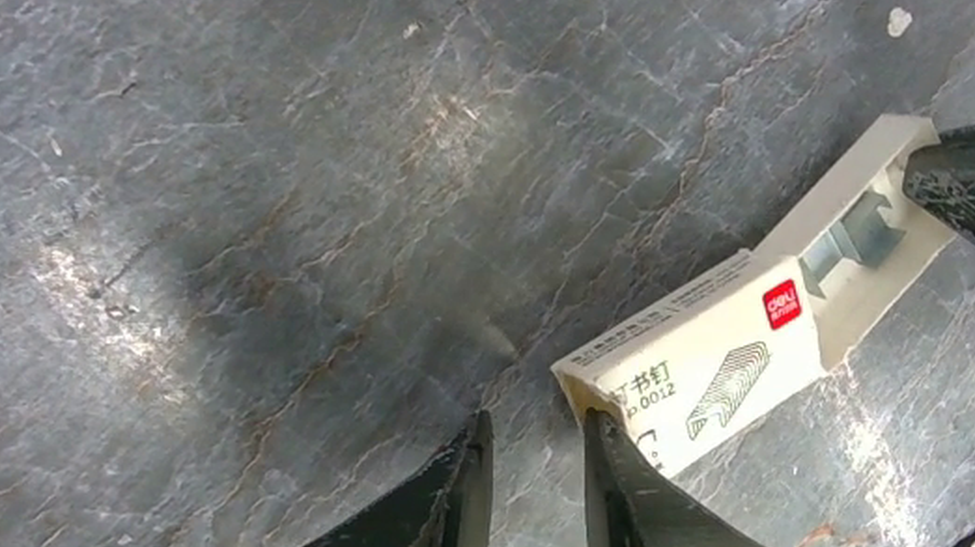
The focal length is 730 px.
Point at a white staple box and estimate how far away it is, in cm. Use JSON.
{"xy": [723, 350], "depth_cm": 14.6}
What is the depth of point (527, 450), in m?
0.16
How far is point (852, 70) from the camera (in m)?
0.17
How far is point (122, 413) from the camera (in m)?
0.13
